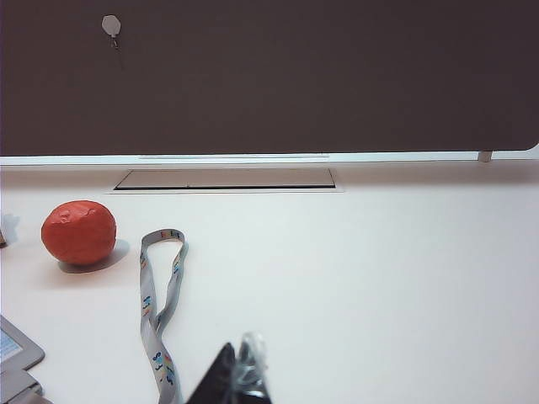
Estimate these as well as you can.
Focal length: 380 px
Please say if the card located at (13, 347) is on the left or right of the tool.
Left
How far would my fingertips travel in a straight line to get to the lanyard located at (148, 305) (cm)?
~29.3 cm
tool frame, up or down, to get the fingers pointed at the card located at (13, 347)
Down
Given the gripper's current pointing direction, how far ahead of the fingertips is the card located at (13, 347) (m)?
~0.140 m
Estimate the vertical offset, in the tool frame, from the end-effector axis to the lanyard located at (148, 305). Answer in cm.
19.1 cm down
